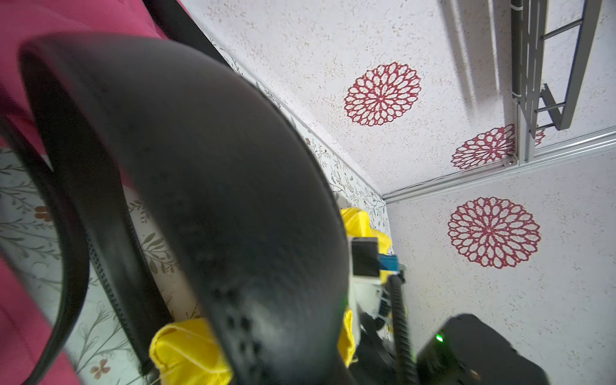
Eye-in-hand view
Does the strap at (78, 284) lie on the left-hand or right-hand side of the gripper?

Left

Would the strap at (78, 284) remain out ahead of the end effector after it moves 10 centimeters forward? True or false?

False

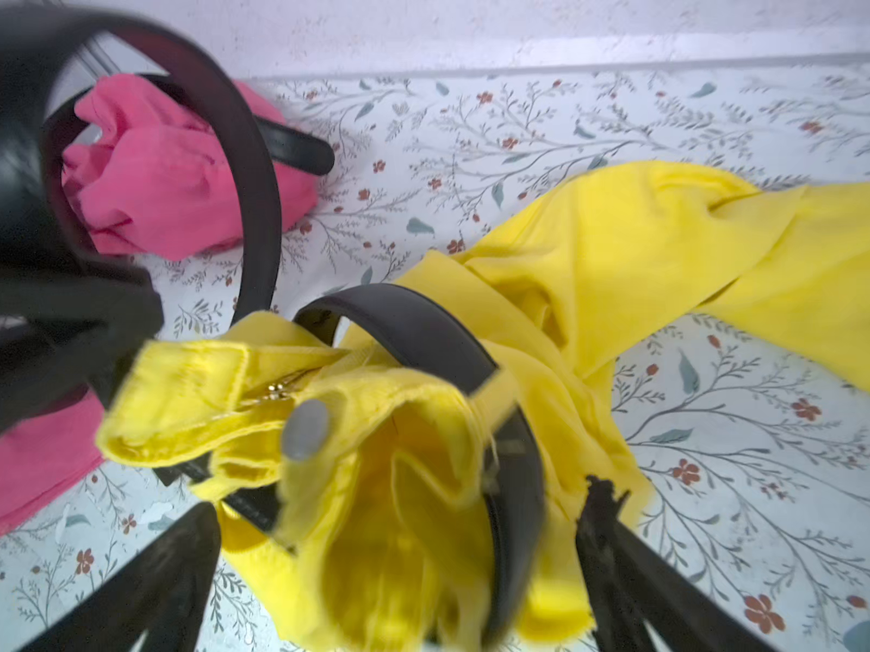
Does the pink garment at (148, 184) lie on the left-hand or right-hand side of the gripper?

Left

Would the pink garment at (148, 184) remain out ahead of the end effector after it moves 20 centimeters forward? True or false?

True

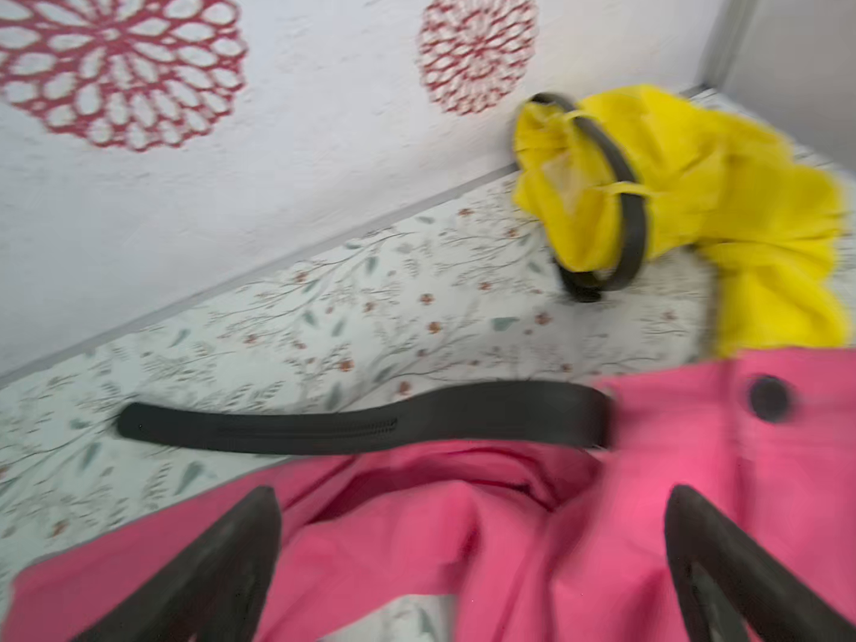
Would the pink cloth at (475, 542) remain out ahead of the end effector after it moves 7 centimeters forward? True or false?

True

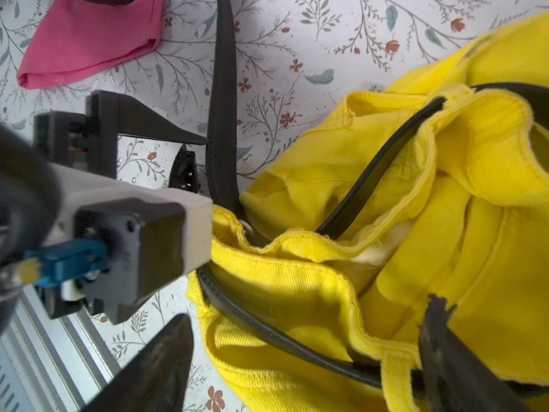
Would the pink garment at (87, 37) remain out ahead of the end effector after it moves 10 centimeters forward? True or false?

True

